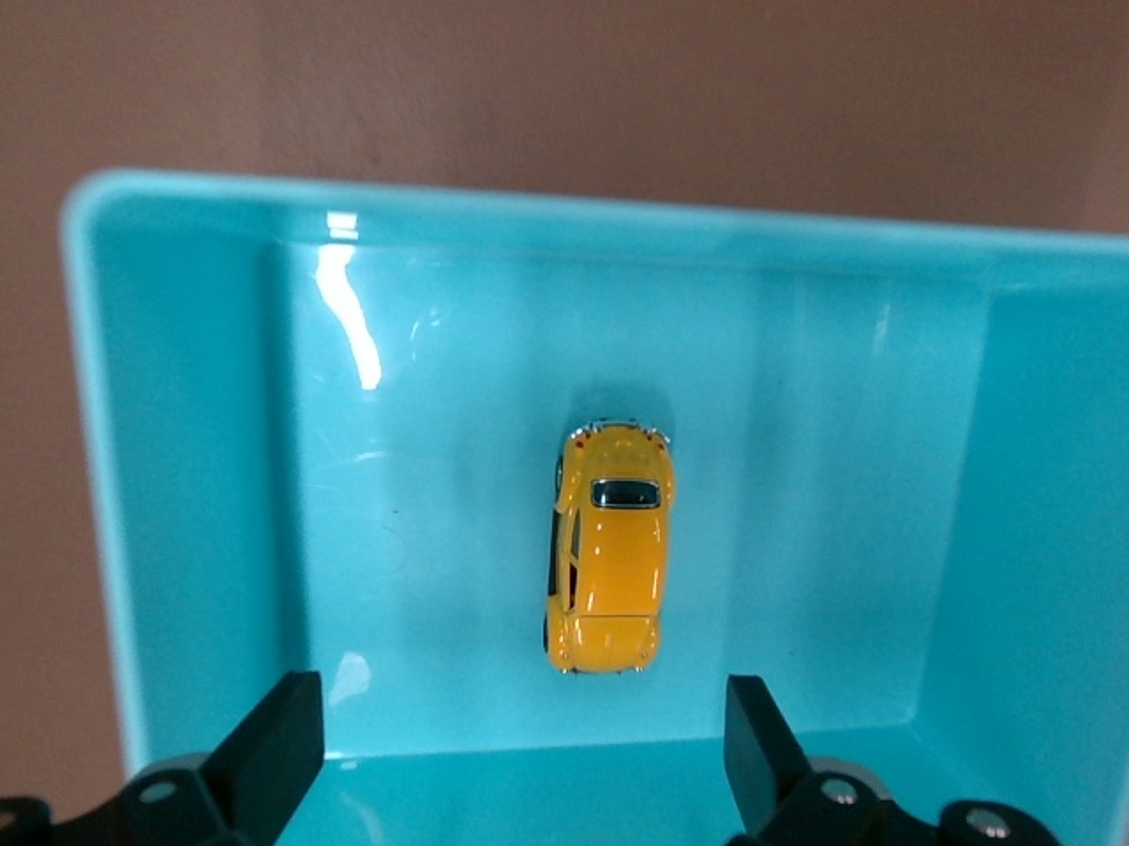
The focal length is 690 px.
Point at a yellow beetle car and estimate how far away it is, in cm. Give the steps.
Pixel: (613, 466)
Opposite edges: (597, 672), (621, 423)
Apparent size = √((621 - 597)² + (672 - 423)²) = 250 px
Actual size ≈ 9.7 cm
Depth = focal length × actual size / apparent size = 690 × 9.7 / 250 = 26.8 cm
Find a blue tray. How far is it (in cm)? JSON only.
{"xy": [339, 378], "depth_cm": 25.7}
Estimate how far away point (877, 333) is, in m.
0.285
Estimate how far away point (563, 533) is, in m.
0.261
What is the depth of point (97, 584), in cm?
26.6
